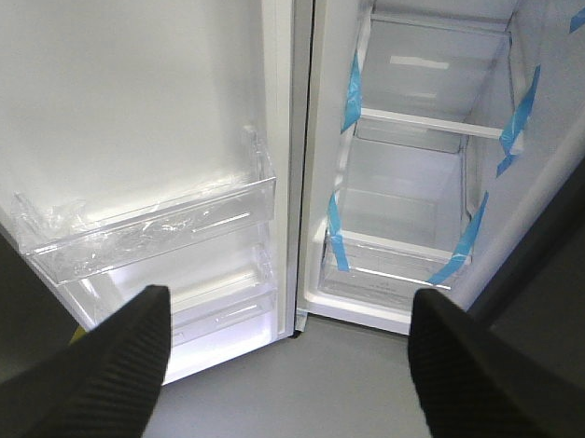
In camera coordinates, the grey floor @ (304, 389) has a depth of 110cm.
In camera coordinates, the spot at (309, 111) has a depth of 57cm.
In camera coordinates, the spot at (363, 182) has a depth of 124cm.
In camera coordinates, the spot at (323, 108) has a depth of 57cm.
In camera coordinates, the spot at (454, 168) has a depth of 111cm.
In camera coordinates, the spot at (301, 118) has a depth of 57cm.
